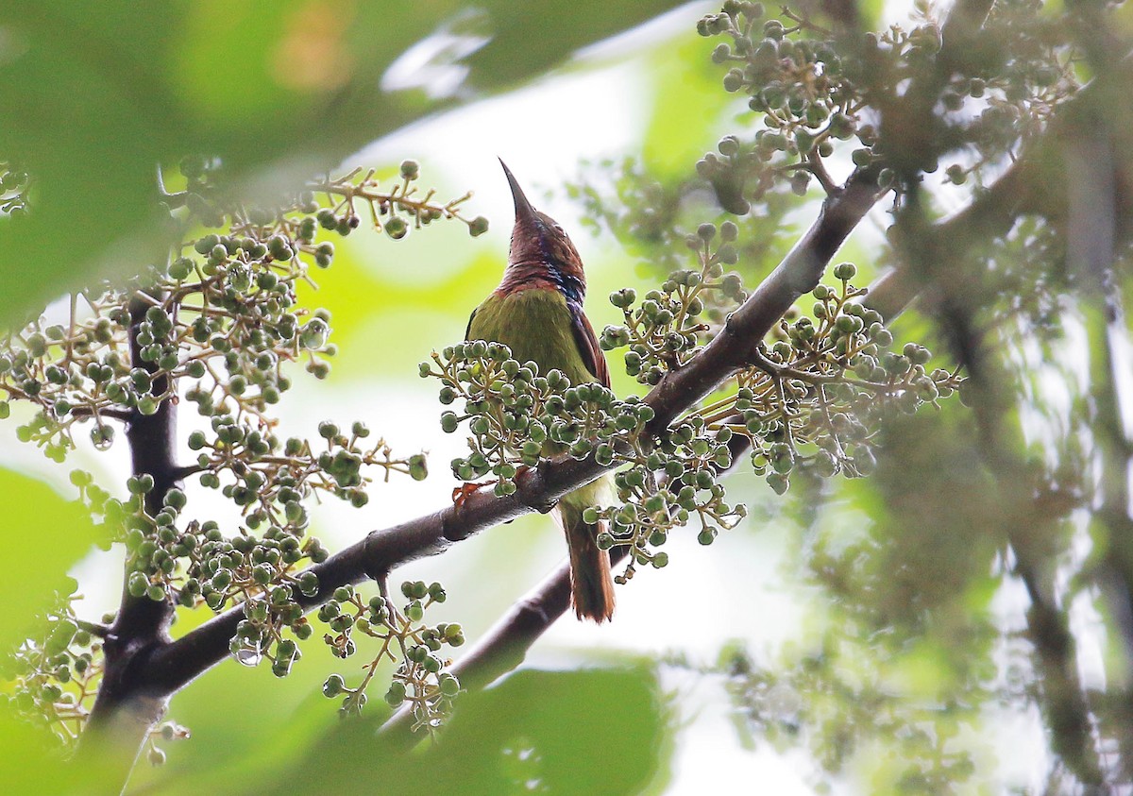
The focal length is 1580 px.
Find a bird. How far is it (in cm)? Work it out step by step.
Location: (553, 346)
Endpoints: (502, 162), (600, 621)
Size in pixels = sqrt((600 - 502)^2 + (621 - 162)^2) = 469 px
True size: about 13.6 cm
Distance from the camera = focal length * true size / size in pixels = 1580 * 13.6 / 469 = 45.8 cm
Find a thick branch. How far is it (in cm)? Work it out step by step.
Location: (559, 472)
Endpoints: (157, 693), (876, 194)
Size in pixels = sqrt((876 - 157)^2 + (693 - 194)^2) = 875 px
True size: about 17.9 cm
Distance from the camera = focal length * true size / size in pixels = 1580 * 17.9 / 875 = 32.3 cm
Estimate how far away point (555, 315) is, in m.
0.46
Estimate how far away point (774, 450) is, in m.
0.31
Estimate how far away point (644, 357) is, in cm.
31.4
